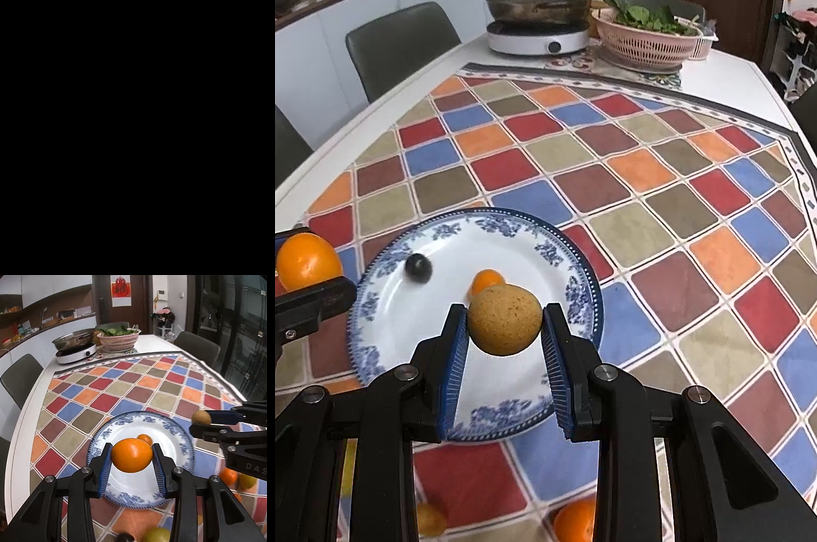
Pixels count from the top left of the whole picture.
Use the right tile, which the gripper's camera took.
the orange at pixel (308, 260) distance to camera	4.9 inches
the brown kiwi at pixel (504, 320) real width	1.0 inches
